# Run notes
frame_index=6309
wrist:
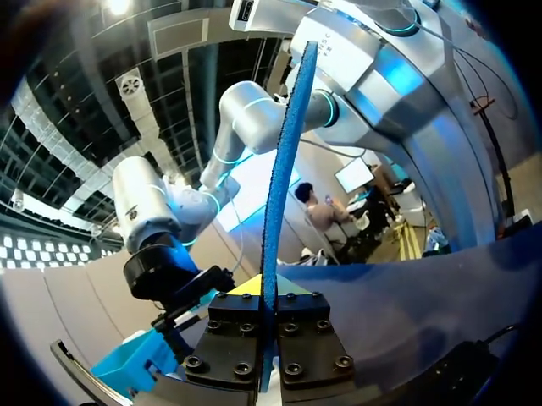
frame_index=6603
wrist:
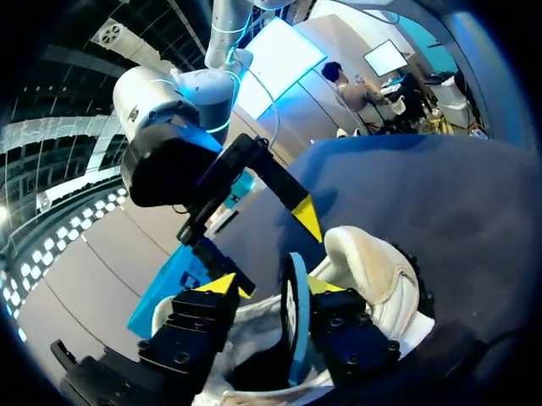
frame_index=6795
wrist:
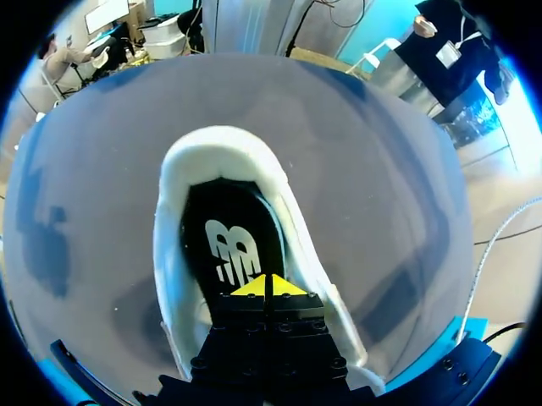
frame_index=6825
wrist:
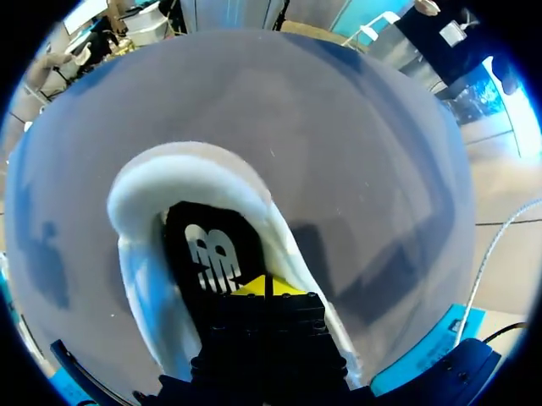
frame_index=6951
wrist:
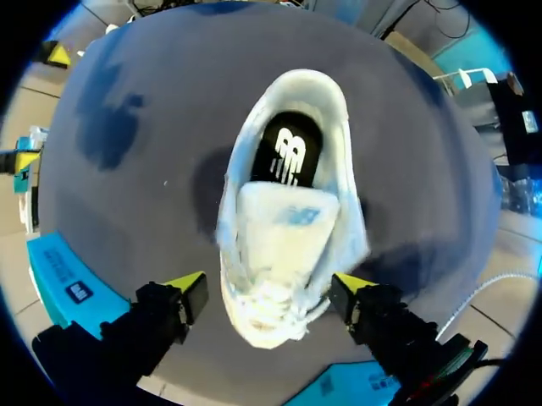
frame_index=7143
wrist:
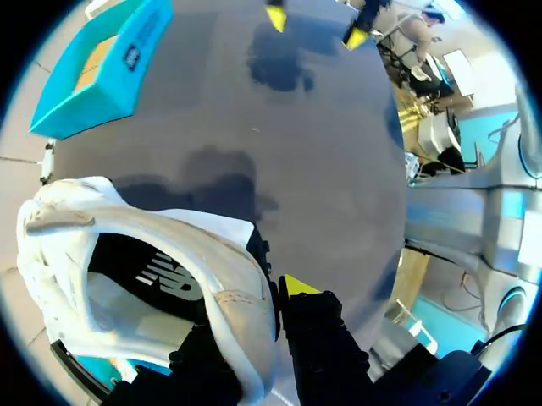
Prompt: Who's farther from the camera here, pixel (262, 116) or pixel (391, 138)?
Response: pixel (391, 138)

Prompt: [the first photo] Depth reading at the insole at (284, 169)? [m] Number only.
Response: 0.075

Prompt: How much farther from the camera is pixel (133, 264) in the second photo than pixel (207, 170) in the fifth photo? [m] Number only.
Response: 1.441

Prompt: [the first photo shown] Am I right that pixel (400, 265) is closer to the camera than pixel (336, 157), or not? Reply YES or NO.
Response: YES.

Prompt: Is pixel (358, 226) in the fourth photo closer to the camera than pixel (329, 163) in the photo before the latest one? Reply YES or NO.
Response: NO.

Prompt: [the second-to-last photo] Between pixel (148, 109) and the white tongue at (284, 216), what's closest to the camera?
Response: white tongue at (284, 216)

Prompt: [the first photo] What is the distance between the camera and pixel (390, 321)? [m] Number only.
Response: 0.183

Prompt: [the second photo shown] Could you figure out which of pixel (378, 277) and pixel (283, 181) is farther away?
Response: pixel (283, 181)

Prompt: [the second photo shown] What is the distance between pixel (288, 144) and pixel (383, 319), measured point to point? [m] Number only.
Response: 2.122

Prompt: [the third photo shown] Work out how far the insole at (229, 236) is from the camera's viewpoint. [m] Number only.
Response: 0.106

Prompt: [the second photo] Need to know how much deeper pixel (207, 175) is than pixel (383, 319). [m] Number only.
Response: 0.090

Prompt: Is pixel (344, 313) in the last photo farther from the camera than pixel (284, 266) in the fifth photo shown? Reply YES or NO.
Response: YES.

